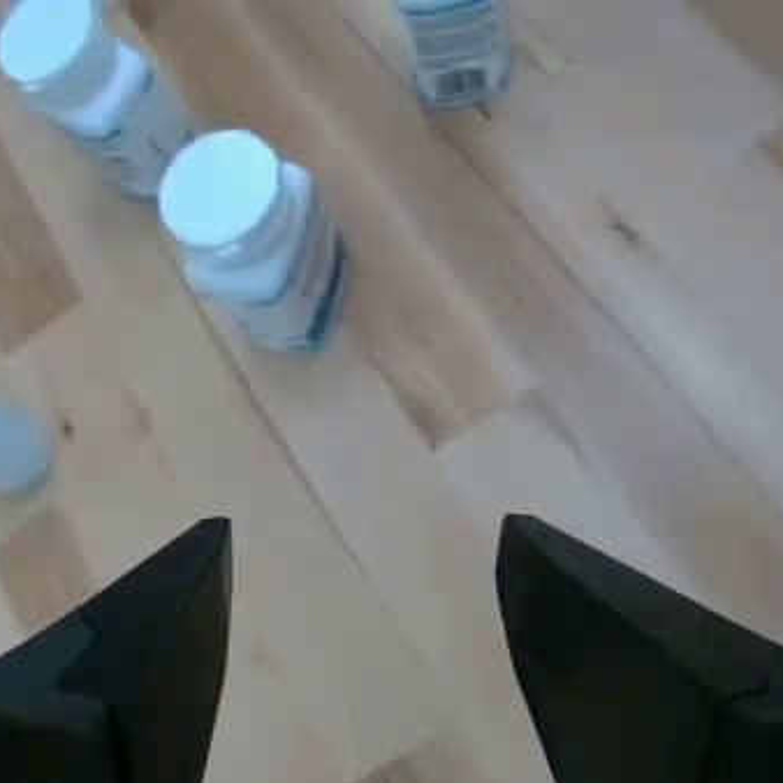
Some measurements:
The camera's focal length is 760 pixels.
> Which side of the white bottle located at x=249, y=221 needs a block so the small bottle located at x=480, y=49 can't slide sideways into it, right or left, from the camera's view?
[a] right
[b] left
a
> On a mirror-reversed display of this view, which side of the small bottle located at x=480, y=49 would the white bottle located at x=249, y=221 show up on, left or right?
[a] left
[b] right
b
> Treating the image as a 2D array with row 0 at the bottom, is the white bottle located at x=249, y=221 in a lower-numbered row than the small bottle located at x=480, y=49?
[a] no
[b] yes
b
